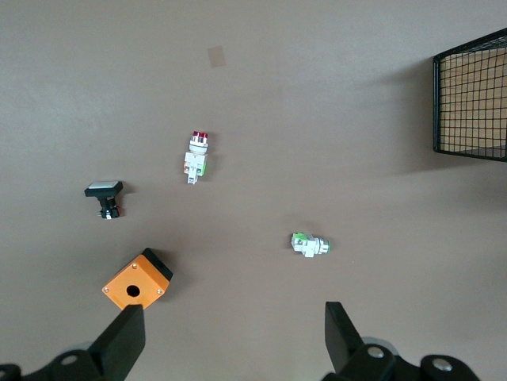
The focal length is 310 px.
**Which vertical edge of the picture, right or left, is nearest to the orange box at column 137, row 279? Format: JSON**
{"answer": "left"}

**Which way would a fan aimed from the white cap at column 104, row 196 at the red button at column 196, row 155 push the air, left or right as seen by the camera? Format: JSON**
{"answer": "right"}

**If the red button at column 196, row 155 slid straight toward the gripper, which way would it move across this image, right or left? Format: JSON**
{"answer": "right"}

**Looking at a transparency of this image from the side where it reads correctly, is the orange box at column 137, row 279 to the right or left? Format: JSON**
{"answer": "left"}

